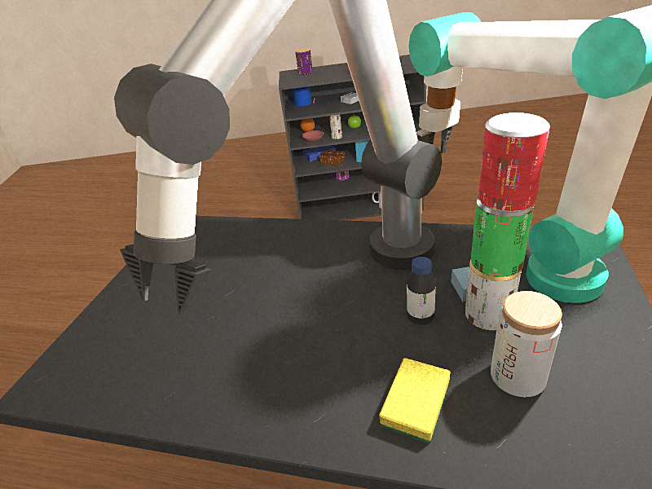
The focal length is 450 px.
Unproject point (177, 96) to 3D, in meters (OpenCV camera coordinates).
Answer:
(-0.157, -0.157, 0.478)

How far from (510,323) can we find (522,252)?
0.12 m

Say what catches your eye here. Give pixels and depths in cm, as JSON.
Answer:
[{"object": "can", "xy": [513, 161], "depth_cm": 54.8}, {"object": "bottle", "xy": [420, 292], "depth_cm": 70.5}, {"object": "jar", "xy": [526, 343], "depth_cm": 55.4}]

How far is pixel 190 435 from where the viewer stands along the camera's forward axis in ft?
2.04

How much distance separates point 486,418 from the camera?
1.954ft

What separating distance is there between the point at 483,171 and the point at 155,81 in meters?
0.41

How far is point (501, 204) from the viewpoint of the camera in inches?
23.05

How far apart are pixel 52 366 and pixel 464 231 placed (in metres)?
0.81

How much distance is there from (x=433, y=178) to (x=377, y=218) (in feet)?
5.59

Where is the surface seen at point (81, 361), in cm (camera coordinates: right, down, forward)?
(-41.1, 19.6, 75.8)

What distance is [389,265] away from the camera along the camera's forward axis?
865 millimetres

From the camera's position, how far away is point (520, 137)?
52.9cm

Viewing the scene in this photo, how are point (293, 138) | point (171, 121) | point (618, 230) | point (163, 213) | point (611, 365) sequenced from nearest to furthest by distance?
1. point (171, 121)
2. point (163, 213)
3. point (611, 365)
4. point (618, 230)
5. point (293, 138)

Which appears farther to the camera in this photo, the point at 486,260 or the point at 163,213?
the point at 486,260

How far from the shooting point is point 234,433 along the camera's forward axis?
616 millimetres

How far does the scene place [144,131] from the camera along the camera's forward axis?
0.48 meters

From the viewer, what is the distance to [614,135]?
1.964ft

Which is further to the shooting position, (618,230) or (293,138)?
(293,138)
